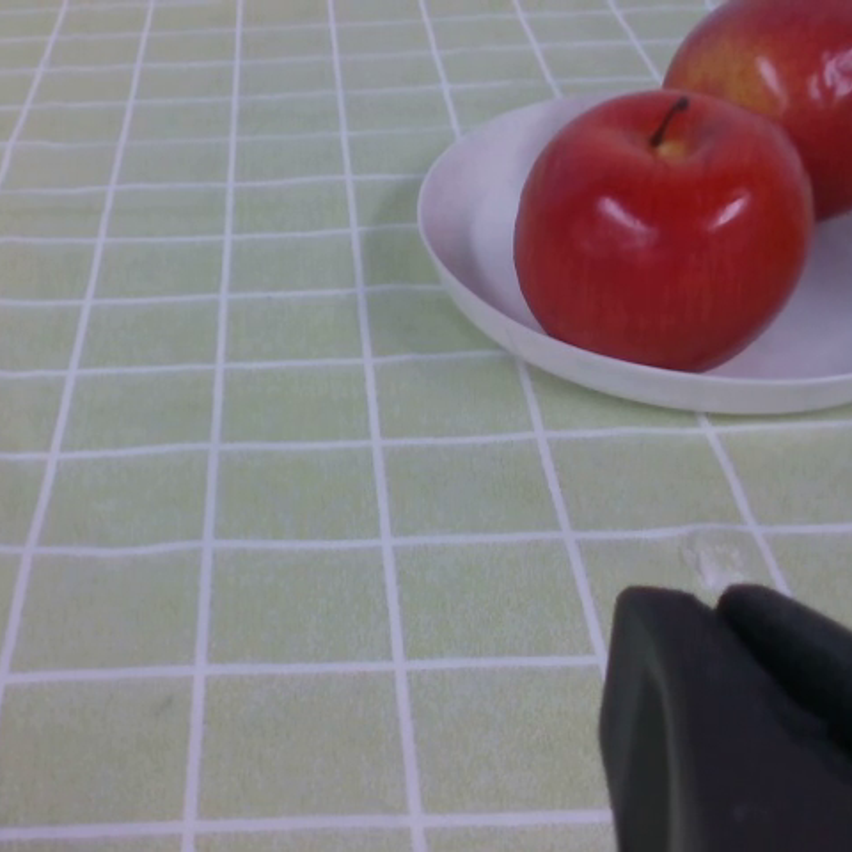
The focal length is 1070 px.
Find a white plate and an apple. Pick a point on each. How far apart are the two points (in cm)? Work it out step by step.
White plate: pixel (803, 364), depth ~ 32.8 cm
Apple: pixel (666, 220), depth ~ 28.2 cm
Difference in the image plane ~ 6.7 cm
Depth difference = 32.8 - 28.2 = 4.6 cm
Total distance = sqrt(difference in the image plane**2 + depth difference**2) = sqrt(6.7**2 + 4.6**2) = 8.1 cm
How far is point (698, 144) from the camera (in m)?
0.290
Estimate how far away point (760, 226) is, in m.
0.281
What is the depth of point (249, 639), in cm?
26.6
